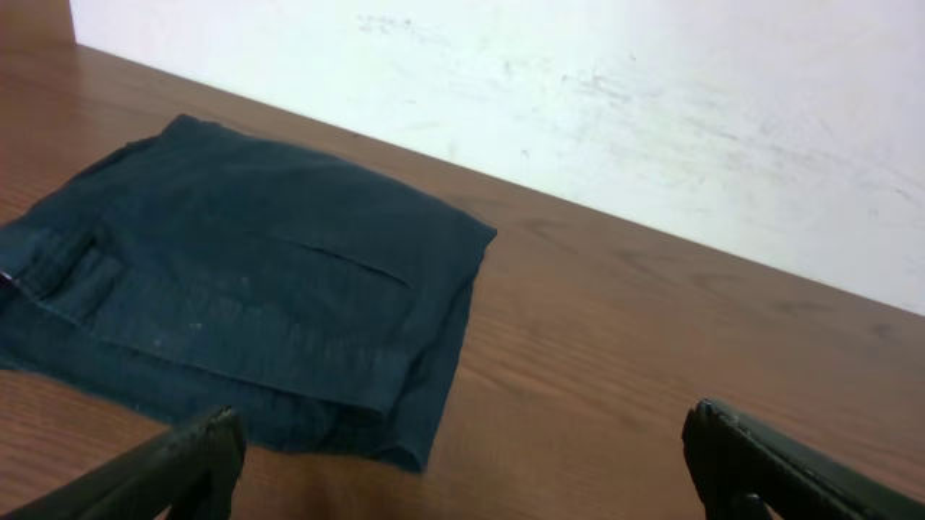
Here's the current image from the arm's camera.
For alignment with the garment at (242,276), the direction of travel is left.
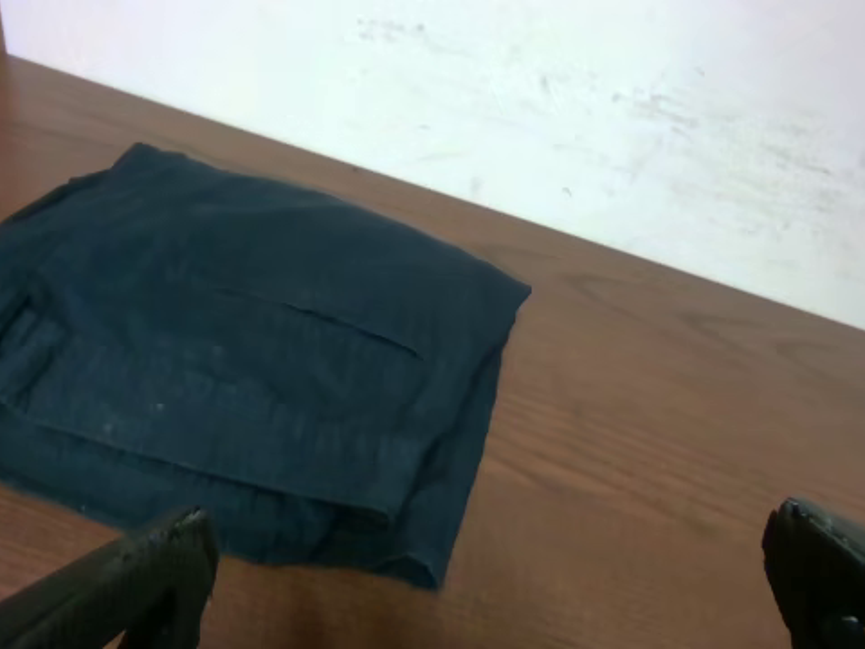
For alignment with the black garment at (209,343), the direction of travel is left.
